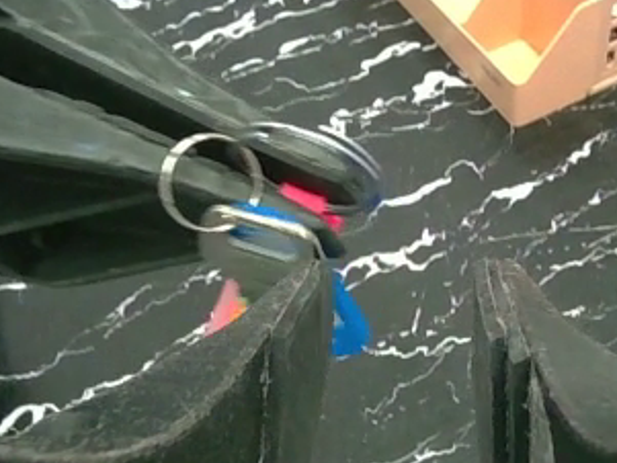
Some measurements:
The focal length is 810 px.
Relative to the camera, the spot at <572, 189> sits at a depth of 0.521 m.
From the lens, the spot at <439, 166> is about 0.557 m away.
Taking depth into account, the spot at <603, 207> and the spot at <572, 189> are 0.025 m apart.
Measured from the camera, the spot at <581, 396> is 0.078 m away.
The spot at <615, 74> is at a depth of 0.570 m.
Of the spot at <19, 205> and the spot at <603, 207>, the one farther from the camera is the spot at <603, 207>.
The segment joining the spot at <439, 166> and the spot at <581, 396> has a length of 0.487 m.
